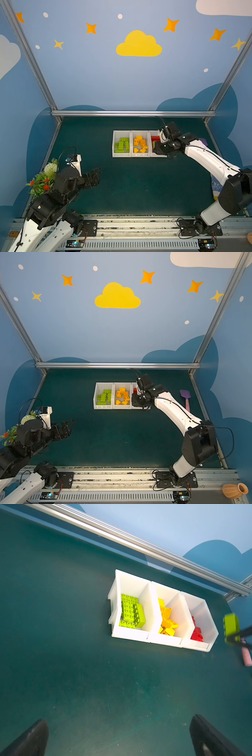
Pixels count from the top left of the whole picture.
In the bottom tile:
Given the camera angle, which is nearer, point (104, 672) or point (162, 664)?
point (104, 672)

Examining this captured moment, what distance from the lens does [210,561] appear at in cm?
69.1

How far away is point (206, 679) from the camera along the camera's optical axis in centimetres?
47.8

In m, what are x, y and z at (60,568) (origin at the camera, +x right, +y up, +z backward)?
(-0.199, 0.169, -0.425)

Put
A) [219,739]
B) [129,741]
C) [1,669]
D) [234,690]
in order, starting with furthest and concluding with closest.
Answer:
1. [234,690]
2. [129,741]
3. [1,669]
4. [219,739]

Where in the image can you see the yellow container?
(169,595)

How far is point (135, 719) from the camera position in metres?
0.314

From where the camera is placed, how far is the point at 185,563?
2.062 ft

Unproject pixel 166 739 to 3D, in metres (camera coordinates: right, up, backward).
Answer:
(0.097, -0.244, -0.324)

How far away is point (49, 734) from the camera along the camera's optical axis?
0.233 metres

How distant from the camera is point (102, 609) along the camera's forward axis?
0.423m

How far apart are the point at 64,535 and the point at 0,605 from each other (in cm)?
32.5

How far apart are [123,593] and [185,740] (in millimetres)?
420

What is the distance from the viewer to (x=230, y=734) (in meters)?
0.415

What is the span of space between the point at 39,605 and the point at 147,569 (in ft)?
1.501

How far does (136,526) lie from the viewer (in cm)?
54.2

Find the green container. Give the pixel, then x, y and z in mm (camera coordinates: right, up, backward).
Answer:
(133,583), at (18, 129, -443)

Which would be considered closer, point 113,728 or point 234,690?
point 113,728

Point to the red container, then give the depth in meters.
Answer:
(201,608), 0.545 meters

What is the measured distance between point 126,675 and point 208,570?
62.0cm
